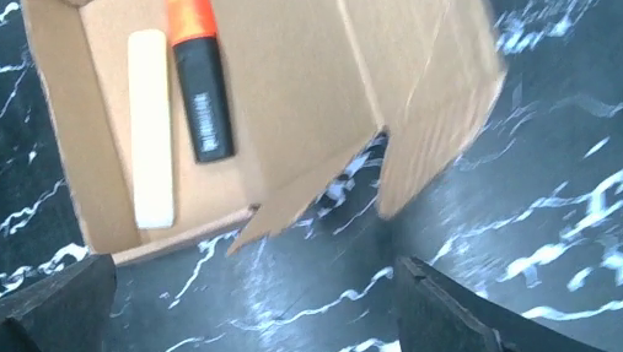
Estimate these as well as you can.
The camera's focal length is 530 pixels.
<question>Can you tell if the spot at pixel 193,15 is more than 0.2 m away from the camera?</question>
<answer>yes</answer>
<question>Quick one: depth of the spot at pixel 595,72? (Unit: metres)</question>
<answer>The spot at pixel 595,72 lies at roughly 0.293 m from the camera.</answer>
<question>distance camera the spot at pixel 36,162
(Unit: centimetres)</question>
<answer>In this image, the depth of the spot at pixel 36,162 is roughly 34.4 cm.</answer>
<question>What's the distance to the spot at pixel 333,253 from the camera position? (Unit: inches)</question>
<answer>Seen from the camera, the spot at pixel 333,253 lies at a depth of 12.0 in.</answer>
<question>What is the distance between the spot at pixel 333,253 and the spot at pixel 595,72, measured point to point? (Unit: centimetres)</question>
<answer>A string stretched from the spot at pixel 333,253 to the spot at pixel 595,72 would measure 16.9 cm.</answer>
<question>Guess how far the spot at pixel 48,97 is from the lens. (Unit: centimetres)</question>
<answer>The range from the camera to the spot at pixel 48,97 is 29.4 cm.</answer>
